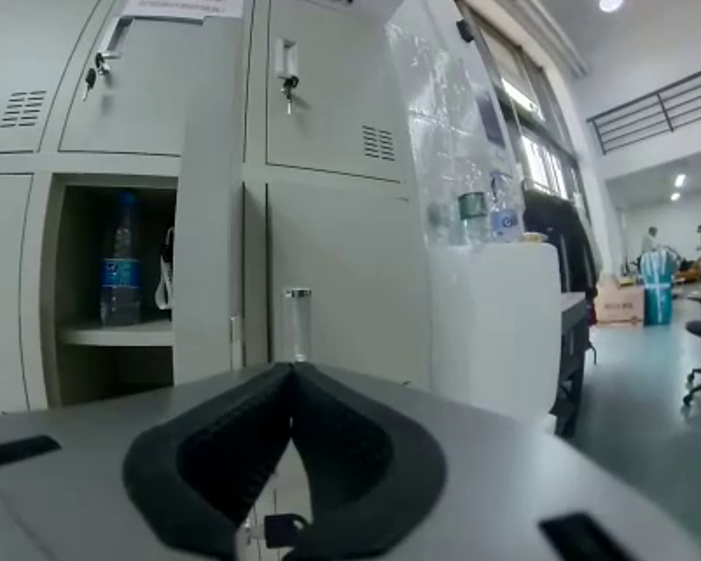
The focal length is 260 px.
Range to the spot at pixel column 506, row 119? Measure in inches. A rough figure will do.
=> 89 in
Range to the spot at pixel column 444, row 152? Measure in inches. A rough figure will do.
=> 23 in
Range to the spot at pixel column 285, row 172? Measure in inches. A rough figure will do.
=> 14 in
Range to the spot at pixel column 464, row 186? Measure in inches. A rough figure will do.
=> 23 in
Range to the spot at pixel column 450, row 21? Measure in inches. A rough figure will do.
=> 59 in
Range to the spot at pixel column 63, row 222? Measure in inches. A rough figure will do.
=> 8 in
